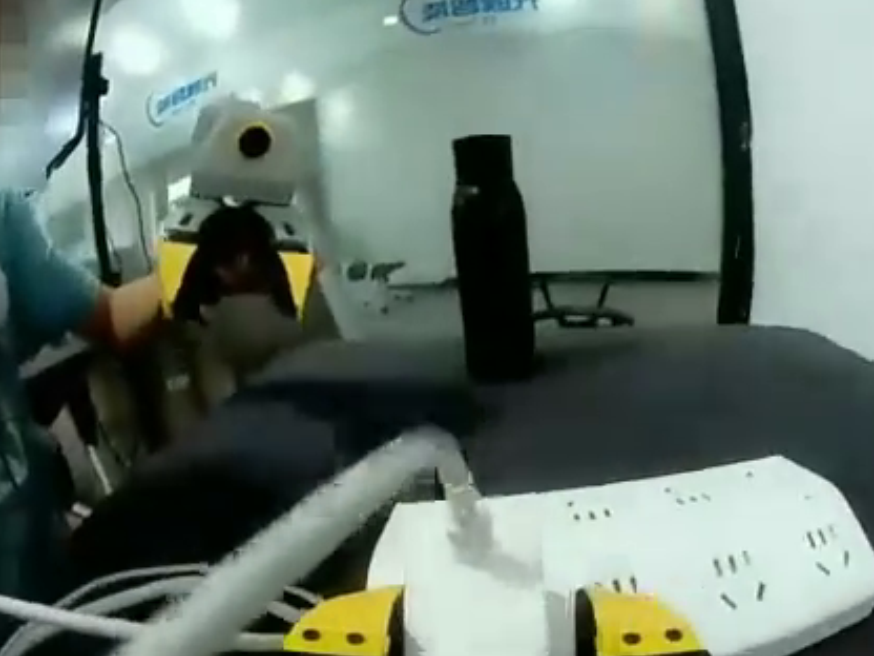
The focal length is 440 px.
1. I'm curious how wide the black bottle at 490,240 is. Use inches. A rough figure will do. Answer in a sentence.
The true width of the black bottle at 490,240 is 2 inches.
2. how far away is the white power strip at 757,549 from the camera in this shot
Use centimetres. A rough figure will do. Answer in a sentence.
The camera sees the white power strip at 757,549 at a depth of 14 centimetres.
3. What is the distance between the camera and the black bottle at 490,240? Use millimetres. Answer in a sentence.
The estimated depth of the black bottle at 490,240 from the camera is 347 millimetres.
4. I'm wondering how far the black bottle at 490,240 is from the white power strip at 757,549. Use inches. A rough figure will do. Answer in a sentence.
As the crow flies, the white power strip at 757,549 to the black bottle at 490,240 is 12 inches.
